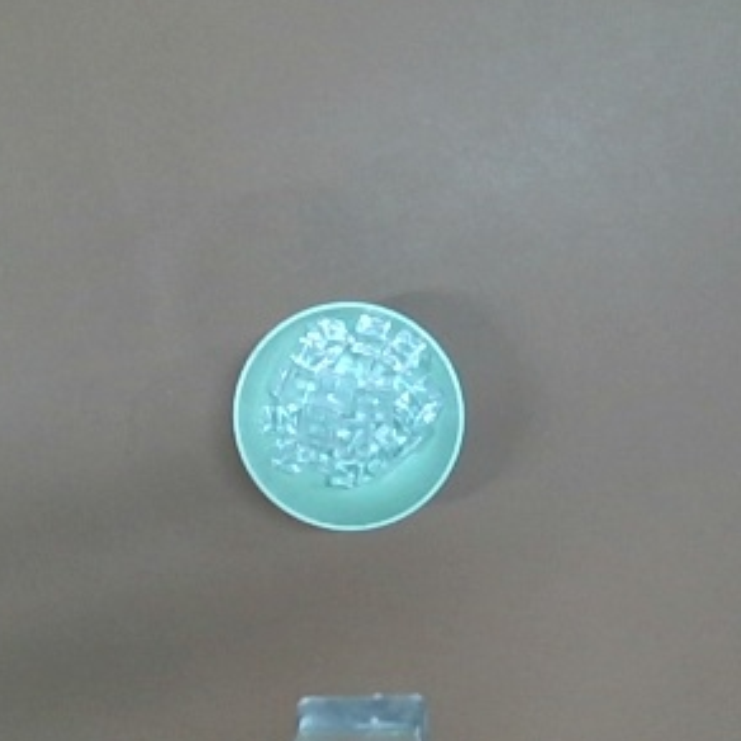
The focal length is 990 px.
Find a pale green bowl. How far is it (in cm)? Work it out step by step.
Location: (386, 501)
Endpoints: (234, 416), (463, 416)
Apparent size = 463 − 234 = 229 px
Real size ≈ 13.5 cm
Distance from the camera = focal length × real size / apparent size = 990 × 13.5 / 229 = 58.4 cm
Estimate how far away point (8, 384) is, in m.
0.618
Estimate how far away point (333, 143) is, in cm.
59.3
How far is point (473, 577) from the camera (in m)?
0.641
